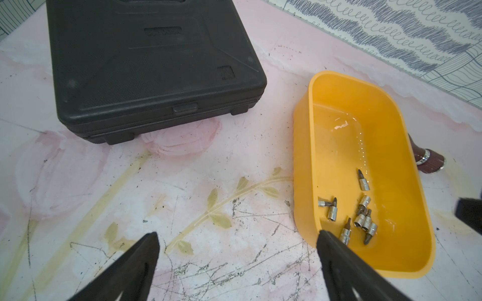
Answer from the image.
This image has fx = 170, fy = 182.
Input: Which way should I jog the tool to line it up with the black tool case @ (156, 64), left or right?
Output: Aligning the TCP with the black tool case @ (156, 64) requires a shift to the left.
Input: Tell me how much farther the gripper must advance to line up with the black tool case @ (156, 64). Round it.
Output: Projected onto the approach axis, the distance from the fingertips to the black tool case @ (156, 64) comes to 15 centimetres.
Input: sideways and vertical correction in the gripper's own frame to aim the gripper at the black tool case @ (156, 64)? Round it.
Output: The in-plane displacement from the gripper axis to the black tool case @ (156, 64) amounts to 9 centimetres to the left and 8 centimetres up.
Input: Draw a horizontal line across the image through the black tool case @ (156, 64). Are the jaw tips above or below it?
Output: In the image, the jaw tips are below the black tool case @ (156, 64).
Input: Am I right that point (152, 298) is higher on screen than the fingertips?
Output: No.
